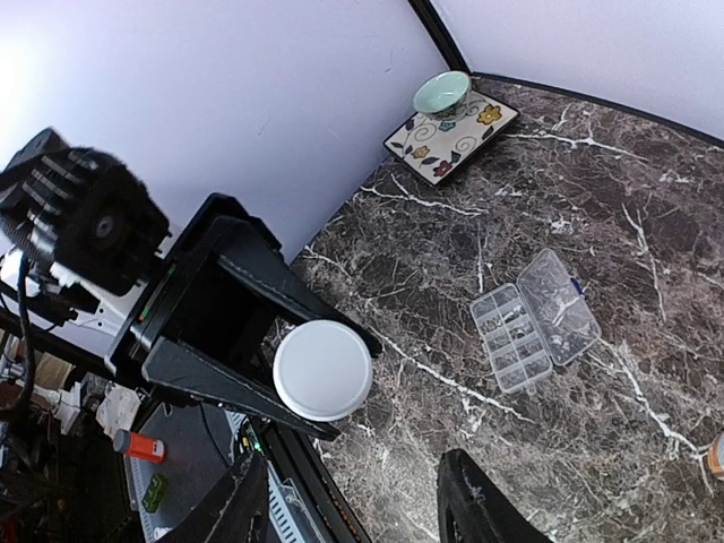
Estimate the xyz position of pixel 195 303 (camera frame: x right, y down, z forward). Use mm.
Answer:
(-68, 14, 159)

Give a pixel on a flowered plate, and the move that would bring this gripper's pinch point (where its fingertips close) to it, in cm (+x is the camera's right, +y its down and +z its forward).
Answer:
(458,136), offset (19.2, -29.6, 55.6)

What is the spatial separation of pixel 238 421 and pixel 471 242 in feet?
1.61

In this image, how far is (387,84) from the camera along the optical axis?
736mm

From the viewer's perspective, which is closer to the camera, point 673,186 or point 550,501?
point 550,501

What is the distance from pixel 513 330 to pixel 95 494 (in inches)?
126.74

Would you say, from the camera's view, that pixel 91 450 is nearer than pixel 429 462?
No

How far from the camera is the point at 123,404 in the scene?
2.764 ft

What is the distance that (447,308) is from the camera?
51.1 centimetres

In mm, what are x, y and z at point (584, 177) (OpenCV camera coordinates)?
(331, -136, 472)

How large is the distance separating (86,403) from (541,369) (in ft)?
4.33

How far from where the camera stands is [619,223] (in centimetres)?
41.1

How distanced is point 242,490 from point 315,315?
0.08 m

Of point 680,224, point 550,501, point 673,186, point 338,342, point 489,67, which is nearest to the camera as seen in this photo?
point 338,342

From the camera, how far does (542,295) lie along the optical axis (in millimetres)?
437

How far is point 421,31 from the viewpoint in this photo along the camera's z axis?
0.71 meters

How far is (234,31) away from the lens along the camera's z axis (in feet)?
1.81

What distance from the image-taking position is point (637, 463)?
28.1 centimetres
